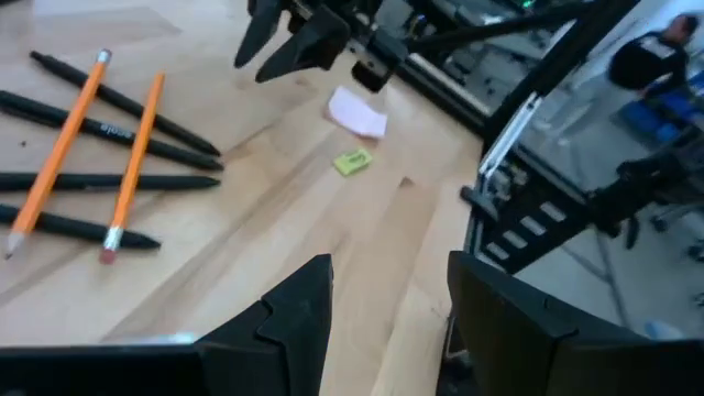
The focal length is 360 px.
Relative to where the gripper currently aims, the dark pen @ x=59, y=67 lies 0.226 m left and 0.060 m up.
Depth-wise, along the approach, the orange pencil @ x=111, y=243 lies in front of the fingers by 0.074 m.
The camera sees the dark pen @ x=59, y=67 at a depth of 0.257 m.
